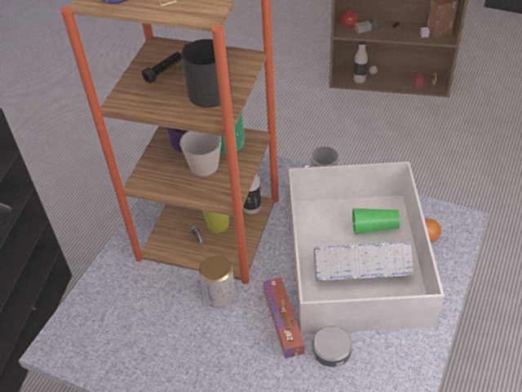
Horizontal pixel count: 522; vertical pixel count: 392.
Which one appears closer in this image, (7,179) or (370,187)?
(370,187)

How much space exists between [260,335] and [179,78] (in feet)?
1.920

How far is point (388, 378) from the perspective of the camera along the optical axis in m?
1.423

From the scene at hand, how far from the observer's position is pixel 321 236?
168.6 cm

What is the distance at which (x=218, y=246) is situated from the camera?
167.4cm

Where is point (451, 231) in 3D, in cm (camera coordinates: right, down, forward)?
(47.2, 8.8, 168.1)

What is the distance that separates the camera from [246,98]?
4.393 feet

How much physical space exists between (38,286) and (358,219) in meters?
1.320

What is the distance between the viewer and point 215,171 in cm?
152.5

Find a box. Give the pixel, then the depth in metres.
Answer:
(363,261), 1.530 metres

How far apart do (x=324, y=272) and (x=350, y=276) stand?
0.194 feet

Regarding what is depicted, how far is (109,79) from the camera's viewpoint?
3516mm

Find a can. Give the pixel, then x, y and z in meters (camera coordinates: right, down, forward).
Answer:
(332, 346), at (0.151, 0.319, 1.440)

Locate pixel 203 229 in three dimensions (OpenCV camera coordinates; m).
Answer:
(-0.145, 0.083, 1.714)

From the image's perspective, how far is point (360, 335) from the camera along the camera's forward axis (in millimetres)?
1496

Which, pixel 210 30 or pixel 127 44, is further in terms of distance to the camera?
pixel 127 44

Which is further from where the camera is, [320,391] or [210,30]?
[320,391]

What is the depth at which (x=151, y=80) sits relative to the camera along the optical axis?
1366 millimetres

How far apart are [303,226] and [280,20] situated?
2.358m
